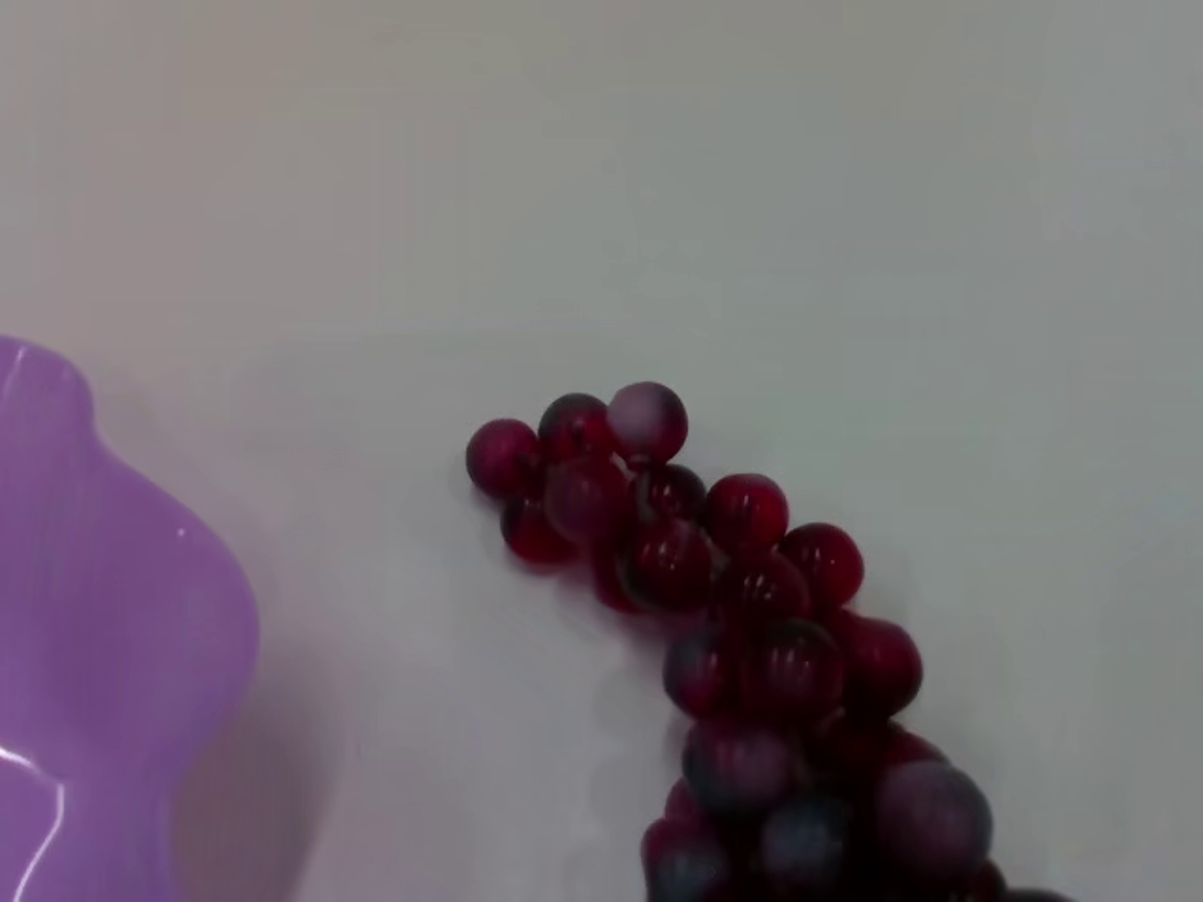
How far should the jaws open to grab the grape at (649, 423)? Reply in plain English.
Looks like 1.9 centimetres.

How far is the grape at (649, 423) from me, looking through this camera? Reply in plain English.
Roughly 27.8 centimetres.

